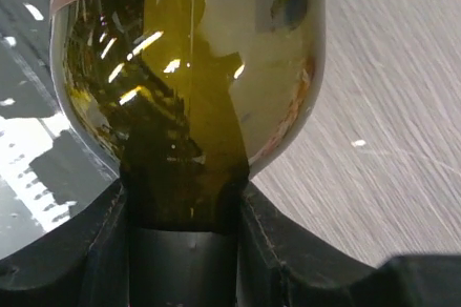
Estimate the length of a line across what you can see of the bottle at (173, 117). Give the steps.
Physical size ≈ 6.0 cm
Opposite edges: (68, 117), (306, 117)
Apparent size = 306 - 68 = 238 px
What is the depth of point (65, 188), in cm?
33.6
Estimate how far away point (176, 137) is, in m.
0.103
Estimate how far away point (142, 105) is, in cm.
10.2
